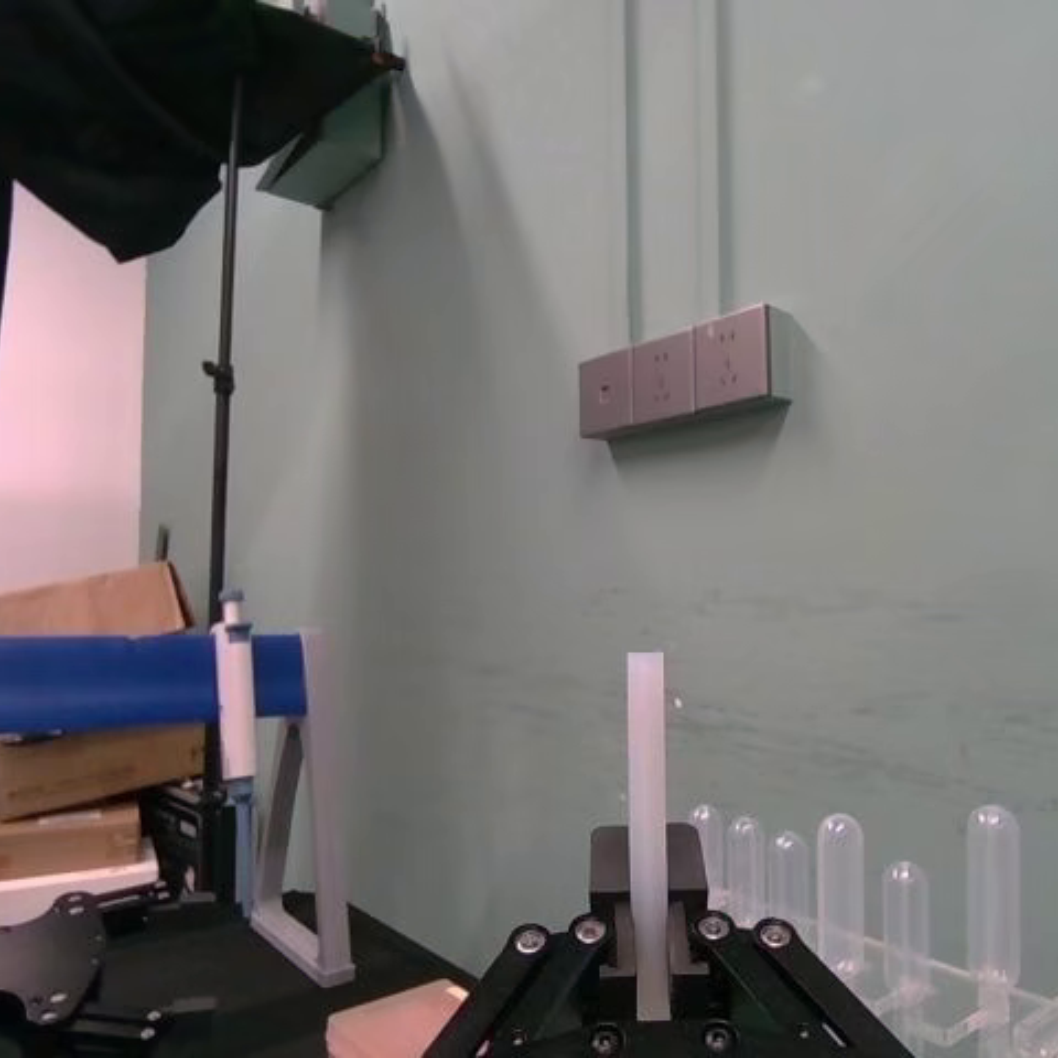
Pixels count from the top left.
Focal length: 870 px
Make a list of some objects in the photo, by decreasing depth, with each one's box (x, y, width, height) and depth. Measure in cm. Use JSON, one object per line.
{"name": "wall power socket", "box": [580, 304, 218, 135], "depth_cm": 80.5}
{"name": "clear plastic test tube", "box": [690, 805, 35, 103], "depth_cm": 33.8}
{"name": "clear plastic test tube", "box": [725, 816, 42, 112], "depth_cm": 32.2}
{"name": "clear plastic test tube", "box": [767, 831, 46, 110], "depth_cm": 29.9}
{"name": "clear plastic test tube", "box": [816, 813, 48, 166], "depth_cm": 28.0}
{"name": "clear plastic test tube", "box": [882, 862, 48, 136], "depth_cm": 26.4}
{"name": "clear plastic test tube", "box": [965, 805, 56, 182], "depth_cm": 25.3}

